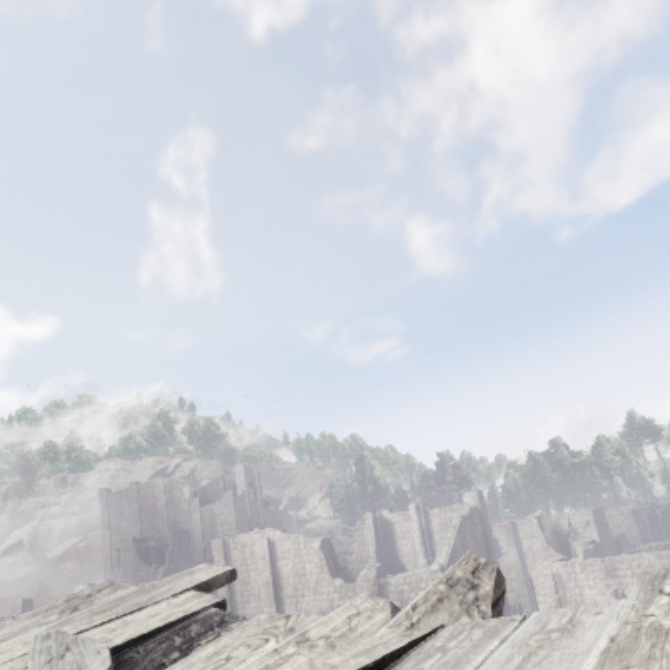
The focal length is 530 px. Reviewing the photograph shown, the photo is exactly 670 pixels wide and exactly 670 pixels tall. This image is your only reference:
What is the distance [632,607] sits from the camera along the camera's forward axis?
2.66m

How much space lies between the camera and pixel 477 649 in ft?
8.97

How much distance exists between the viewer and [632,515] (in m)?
55.4

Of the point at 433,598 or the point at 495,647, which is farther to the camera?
the point at 433,598

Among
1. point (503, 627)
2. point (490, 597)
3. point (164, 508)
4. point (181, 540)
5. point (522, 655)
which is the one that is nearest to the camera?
point (522, 655)

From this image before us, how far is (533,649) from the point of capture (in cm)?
248

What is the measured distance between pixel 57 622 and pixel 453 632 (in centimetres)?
380

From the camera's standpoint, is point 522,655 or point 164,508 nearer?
point 522,655

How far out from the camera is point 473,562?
3987 millimetres

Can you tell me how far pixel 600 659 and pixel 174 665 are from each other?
3012mm

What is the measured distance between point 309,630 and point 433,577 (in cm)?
3236

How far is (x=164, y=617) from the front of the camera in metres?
4.49

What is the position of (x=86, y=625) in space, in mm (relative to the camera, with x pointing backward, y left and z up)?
(-4451, 2281, -2711)

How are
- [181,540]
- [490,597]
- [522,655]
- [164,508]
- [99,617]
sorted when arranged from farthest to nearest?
[164,508] > [181,540] > [99,617] > [490,597] > [522,655]

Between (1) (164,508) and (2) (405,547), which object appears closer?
(2) (405,547)

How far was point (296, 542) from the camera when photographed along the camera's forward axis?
128ft

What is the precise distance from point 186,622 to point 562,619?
3.23 meters

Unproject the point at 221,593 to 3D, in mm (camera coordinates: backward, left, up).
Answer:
(-41587, 9557, -22220)

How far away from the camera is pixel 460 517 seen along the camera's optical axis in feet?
125

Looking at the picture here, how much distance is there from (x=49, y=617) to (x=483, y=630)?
4.24m

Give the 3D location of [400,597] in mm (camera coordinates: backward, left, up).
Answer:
(-33478, -4307, -17919)

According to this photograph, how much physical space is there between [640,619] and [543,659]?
55 centimetres

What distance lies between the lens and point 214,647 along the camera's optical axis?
3.86m
